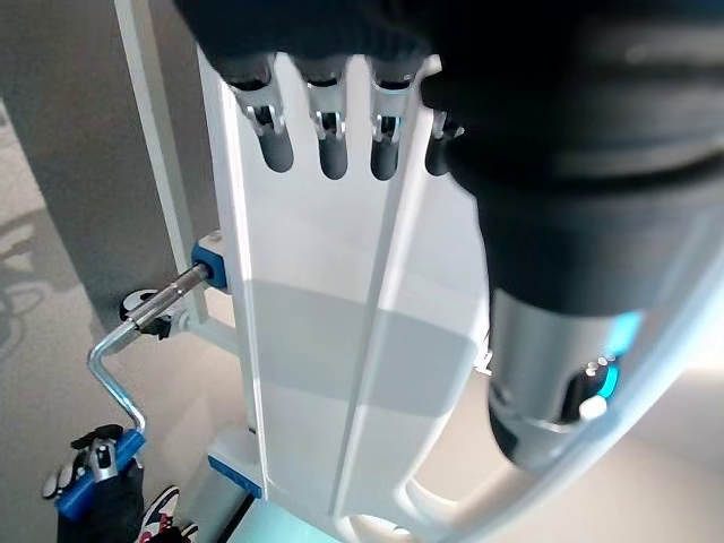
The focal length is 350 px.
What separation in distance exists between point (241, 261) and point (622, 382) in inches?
9.81

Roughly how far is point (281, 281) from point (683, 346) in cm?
23.1

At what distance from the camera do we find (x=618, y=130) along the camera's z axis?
44 mm

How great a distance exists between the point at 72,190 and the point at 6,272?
0.506 ft

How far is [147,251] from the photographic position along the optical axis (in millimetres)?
702

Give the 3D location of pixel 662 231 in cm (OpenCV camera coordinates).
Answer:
(4.1, -0.9, 5.0)

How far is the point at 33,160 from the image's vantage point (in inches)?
19.88

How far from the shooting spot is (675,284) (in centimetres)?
14.1

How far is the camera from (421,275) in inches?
8.04

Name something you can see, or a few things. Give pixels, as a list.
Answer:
- blue fitting (212, 261)

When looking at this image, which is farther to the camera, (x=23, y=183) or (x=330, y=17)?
(x=23, y=183)

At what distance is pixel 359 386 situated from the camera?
0.913ft

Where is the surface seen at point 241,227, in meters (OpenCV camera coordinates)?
(-0.092, -0.046, 0.253)

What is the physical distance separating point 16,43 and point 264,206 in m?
0.519

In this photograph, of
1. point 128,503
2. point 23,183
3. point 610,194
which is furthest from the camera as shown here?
point 23,183

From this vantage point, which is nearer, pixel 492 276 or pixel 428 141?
pixel 492 276

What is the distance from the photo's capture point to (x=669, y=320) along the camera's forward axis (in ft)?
0.489

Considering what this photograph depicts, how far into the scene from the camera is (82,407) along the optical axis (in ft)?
2.298
